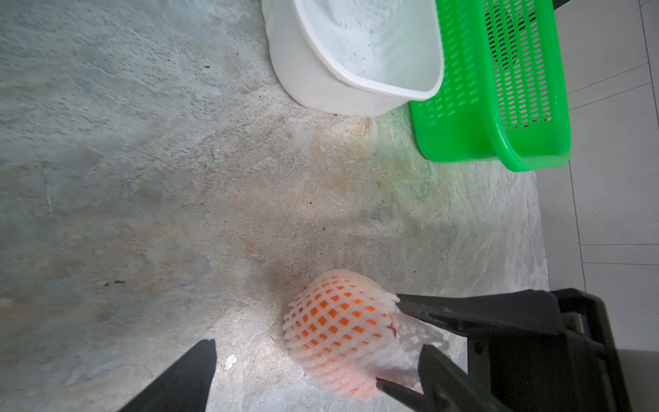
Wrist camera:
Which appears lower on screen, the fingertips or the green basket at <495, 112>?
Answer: The fingertips.
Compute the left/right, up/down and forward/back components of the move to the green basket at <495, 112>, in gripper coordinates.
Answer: Right: 14.6 centimeters, then up: 7.4 centimeters, then forward: 14.4 centimeters.
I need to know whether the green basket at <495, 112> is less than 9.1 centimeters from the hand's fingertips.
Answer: No.
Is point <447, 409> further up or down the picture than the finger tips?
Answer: Down.
